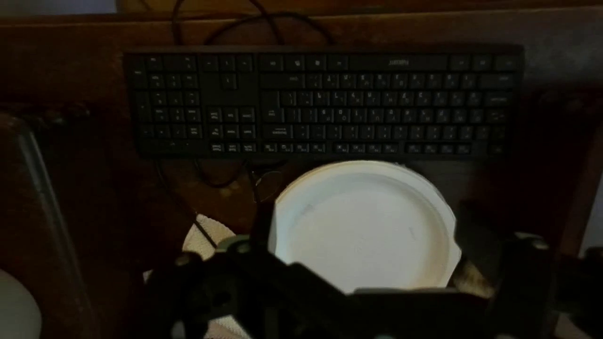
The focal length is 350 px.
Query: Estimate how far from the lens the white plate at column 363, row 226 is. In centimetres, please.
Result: Maybe 43.8 cm.
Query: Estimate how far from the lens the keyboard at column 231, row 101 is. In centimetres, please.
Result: Maybe 40.2 cm.
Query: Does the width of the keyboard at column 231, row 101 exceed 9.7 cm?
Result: yes
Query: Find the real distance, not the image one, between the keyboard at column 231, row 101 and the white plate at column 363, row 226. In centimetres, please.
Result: ~22.3 cm
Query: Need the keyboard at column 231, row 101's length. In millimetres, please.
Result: Roughly 446 mm at its longest.
